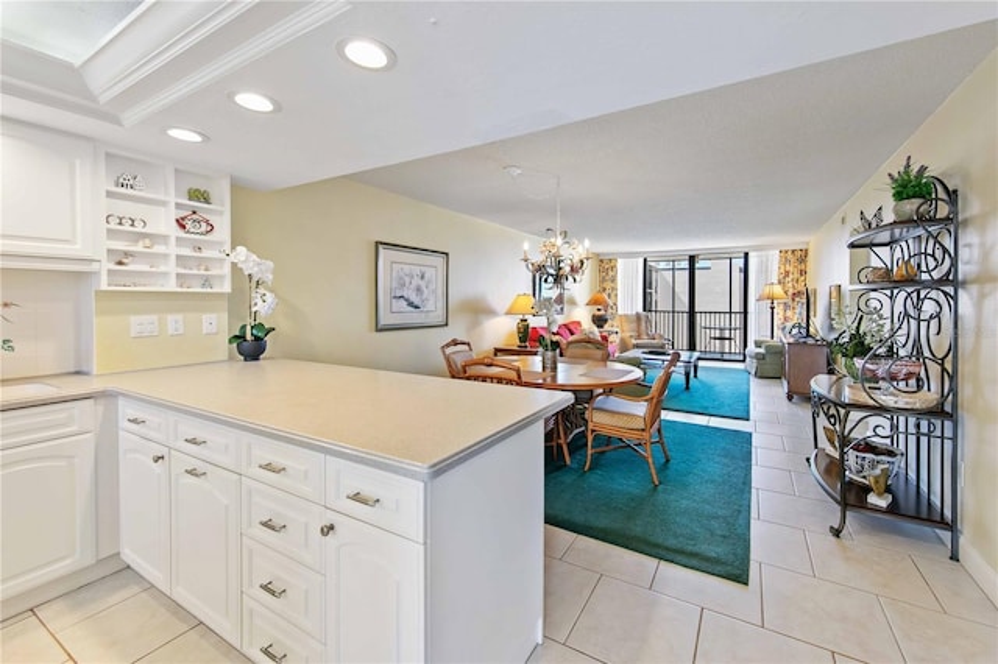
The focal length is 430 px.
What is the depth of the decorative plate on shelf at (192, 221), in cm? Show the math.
Edges: (175, 221), (215, 226)
Real span ≈ 24.4 cm
Span in pixels = √((215 - 175)² + (226 - 221)²) = 40 px
Depth = focal length · real span / span in pixels = 430 · 24.4 / 40 = 262.3 cm
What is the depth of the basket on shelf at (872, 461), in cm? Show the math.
Edges: (845, 460), (900, 460)
Real span ≈ 31.5 cm
Span in pixels = 900 - 845 = 55 px
Depth = focal length · real span / span in pixels = 430 · 31.5 / 55 = 246.3 cm
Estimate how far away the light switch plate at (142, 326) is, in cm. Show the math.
Edges: (129, 326), (159, 326)
Real span ≈ 16.8 cm
Span in pixels = 159 - 129 = 30 px
Depth = focal length · real span / span in pixels = 430 · 16.8 / 30 = 240.8 cm
